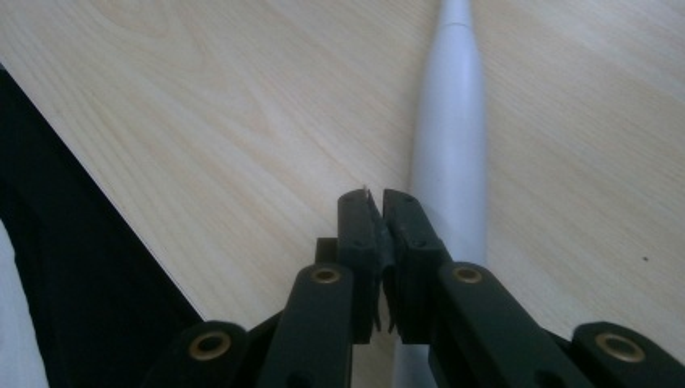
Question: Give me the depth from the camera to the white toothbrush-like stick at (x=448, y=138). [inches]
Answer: 5.0in.

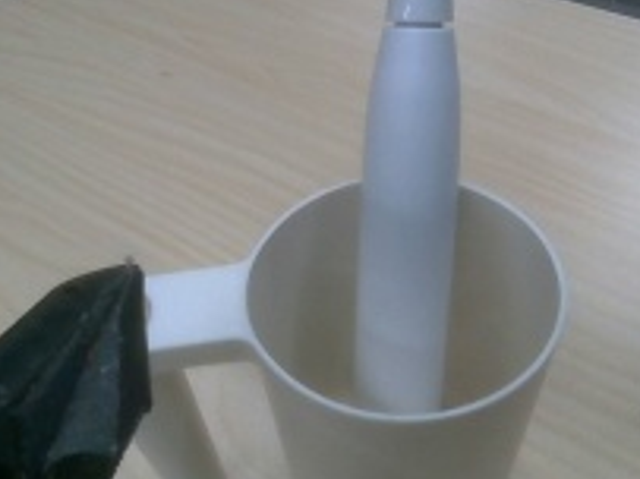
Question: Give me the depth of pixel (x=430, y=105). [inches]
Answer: 6.1in.

